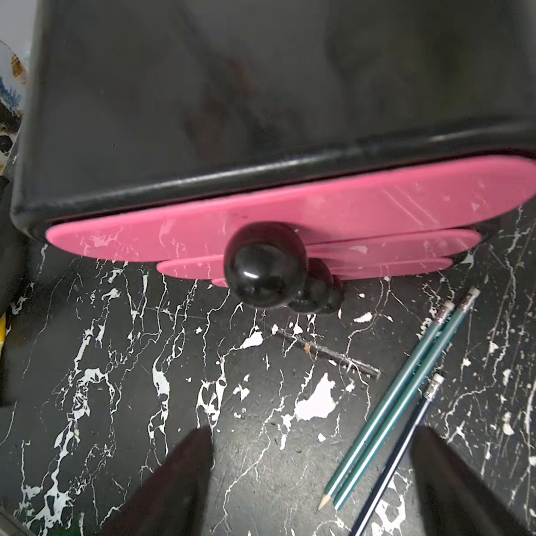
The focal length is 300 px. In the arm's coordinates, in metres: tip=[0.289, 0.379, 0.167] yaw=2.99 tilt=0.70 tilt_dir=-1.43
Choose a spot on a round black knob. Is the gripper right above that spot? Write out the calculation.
Round black knob: pixel (264, 252)
Spot straight below the gripper: (358, 379)
Error right in the image ≈ -0.015 m
Error up in the image ≈ 0.056 m
Image right, in the arm's axes = (cos(yaw), sin(yaw)) = (cos(2.99), sin(2.99)) = (-0.989, 0.151)
Image up, in the arm's axes = (-sin(yaw), cos(yaw)) = (-0.151, -0.989)
Move = error right · image right + error up · image up = -0.015 · (-0.989, 0.151) + 0.056 · (-0.151, -0.989) = (0.006, -0.058) m
Goal = tip + move = (0.289, 0.379) + (0.006, -0.058) = (0.295, 0.321) m
Length of the move = √(0.006² + (-0.058)²) = 0.058 m
Lined up (within 0.02 m)? 0.058 ≥ 0.02, so no
